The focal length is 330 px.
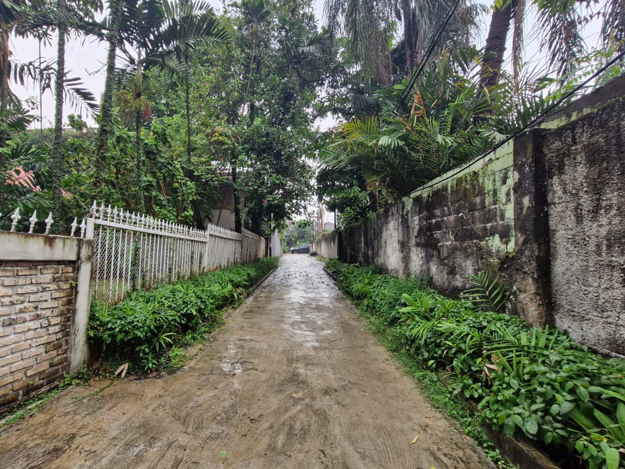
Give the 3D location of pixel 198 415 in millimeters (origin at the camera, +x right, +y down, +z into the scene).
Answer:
(-854, 1345, 2385)

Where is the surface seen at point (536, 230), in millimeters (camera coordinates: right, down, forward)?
(1945, -35, 3135)

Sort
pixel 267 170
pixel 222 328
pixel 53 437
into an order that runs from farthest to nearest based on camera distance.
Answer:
pixel 267 170
pixel 222 328
pixel 53 437

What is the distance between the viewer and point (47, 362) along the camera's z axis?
2.48 meters

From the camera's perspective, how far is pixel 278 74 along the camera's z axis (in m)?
10.8

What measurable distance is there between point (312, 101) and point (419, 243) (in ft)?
24.5

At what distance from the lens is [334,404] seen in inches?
107

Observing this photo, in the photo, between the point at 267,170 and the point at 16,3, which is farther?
the point at 267,170

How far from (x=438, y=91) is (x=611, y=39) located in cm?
266

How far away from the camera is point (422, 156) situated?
5.70 m

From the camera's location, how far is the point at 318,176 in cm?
950

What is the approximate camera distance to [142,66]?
571 centimetres

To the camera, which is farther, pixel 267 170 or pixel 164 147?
pixel 267 170

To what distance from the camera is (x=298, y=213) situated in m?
10.0

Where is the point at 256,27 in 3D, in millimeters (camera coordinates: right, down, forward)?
(-1751, -6326, 9936)

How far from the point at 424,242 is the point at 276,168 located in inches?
194

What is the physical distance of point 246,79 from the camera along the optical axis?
10.1 m

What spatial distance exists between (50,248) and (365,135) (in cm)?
487

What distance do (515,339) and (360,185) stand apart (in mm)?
7273

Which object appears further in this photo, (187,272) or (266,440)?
(187,272)

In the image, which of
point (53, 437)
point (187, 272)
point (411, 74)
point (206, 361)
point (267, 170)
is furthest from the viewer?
point (267, 170)

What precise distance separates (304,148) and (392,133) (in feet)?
14.2

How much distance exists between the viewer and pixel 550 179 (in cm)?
309
